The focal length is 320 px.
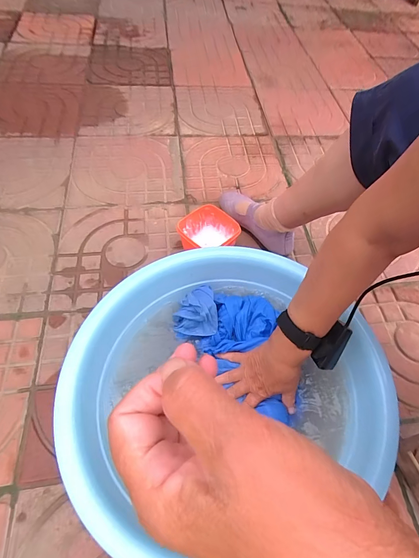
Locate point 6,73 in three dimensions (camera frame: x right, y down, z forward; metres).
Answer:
(-0.673, -0.686, 1.157)

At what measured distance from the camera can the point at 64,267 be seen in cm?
71.1

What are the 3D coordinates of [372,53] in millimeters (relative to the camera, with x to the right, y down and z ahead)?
(678, -930, 1292)

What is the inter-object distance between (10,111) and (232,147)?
0.654 meters

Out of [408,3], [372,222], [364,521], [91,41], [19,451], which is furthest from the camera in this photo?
[408,3]

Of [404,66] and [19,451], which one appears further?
[404,66]

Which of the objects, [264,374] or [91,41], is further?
[91,41]

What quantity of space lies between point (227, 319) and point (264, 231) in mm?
257

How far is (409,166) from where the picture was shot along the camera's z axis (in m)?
0.258

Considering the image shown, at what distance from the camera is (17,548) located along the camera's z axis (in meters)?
0.442

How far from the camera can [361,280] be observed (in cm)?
34.4

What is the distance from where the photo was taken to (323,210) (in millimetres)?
559

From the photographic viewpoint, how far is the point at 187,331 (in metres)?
0.522

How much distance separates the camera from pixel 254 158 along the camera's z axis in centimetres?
92.5

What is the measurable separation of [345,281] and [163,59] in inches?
48.49

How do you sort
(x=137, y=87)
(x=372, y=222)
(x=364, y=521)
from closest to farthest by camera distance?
(x=364, y=521)
(x=372, y=222)
(x=137, y=87)

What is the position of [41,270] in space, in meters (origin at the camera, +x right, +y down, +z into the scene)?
(-0.351, -0.017, 0.704)

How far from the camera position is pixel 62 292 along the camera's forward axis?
0.677 meters

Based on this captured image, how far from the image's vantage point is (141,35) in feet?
4.516

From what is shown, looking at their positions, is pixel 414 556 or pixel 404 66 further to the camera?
pixel 404 66

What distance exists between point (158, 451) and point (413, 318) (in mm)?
700

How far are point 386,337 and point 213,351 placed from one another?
38.0 centimetres

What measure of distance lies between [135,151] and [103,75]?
455 mm
